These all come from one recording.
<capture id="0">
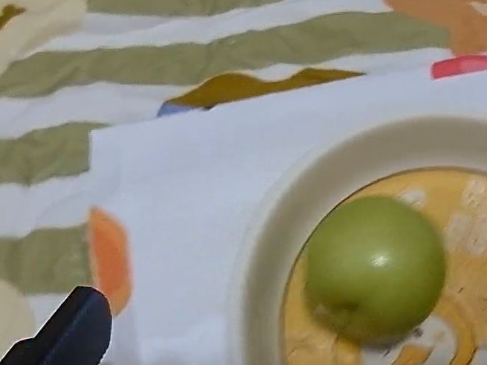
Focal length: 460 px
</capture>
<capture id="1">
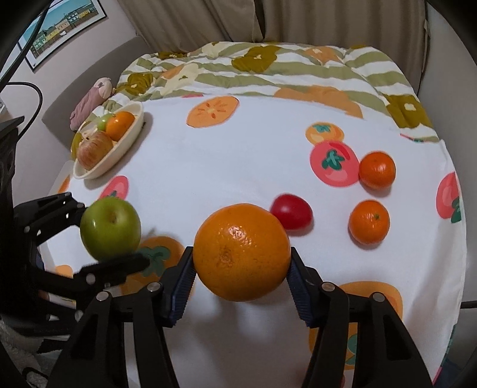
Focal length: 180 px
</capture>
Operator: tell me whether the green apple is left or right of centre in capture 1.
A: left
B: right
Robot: A: left
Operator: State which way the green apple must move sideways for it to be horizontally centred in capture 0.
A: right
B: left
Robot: B: left
